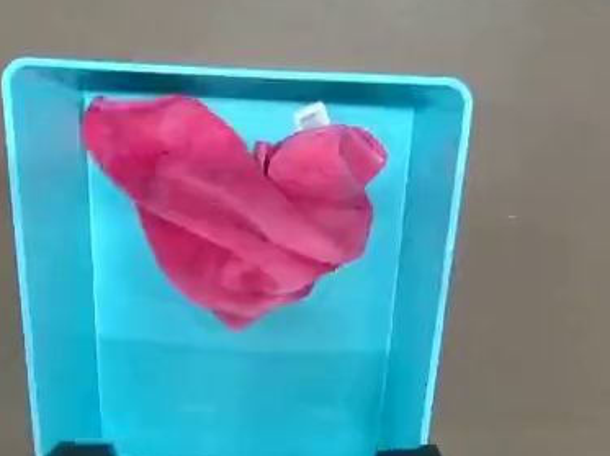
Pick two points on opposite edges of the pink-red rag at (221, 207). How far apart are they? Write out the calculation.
True size: about 11.8 cm
Endpoints: (204, 307), (235, 131)
Size in the image = sqrt((235 - 204)^2 + (307 - 131)^2) = 179 px
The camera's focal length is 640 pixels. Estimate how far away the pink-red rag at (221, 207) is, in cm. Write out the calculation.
Distance from the camera = focal length * true size / size in the image = 640 * 11.8 / 179 = 42.2 cm
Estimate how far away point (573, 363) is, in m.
0.483
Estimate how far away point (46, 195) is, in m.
0.378
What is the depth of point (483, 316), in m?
0.471
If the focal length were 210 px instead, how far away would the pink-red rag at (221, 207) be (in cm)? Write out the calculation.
Distance from the camera = focal length * true size / size in the image = 210 * 11.8 / 179 = 13.8 cm
